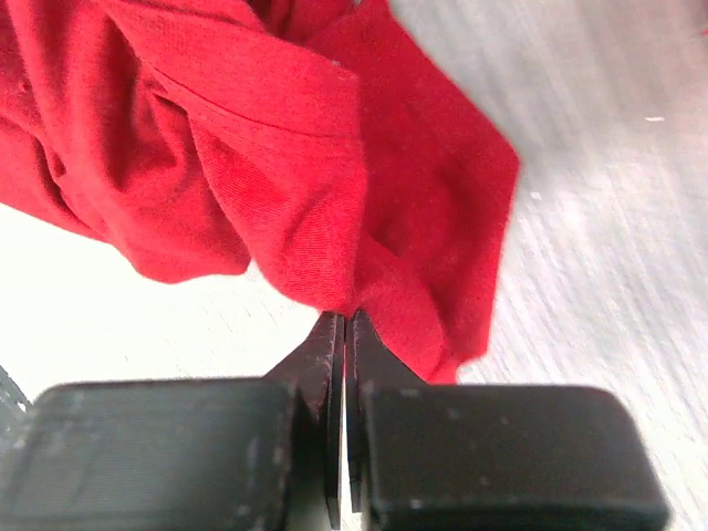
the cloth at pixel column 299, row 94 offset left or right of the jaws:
left 1.3 centimetres
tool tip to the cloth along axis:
3.0 centimetres
